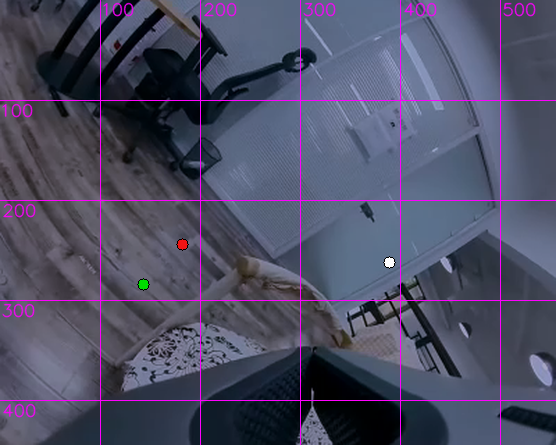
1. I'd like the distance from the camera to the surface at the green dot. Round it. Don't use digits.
Eighty-two centimetres
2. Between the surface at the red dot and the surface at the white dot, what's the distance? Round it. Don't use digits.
One hundred ninety-one centimetres
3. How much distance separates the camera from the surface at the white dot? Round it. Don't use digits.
One hundred ninety-eight centimetres
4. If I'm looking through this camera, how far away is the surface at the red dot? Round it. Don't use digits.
One hundred seventeen centimetres
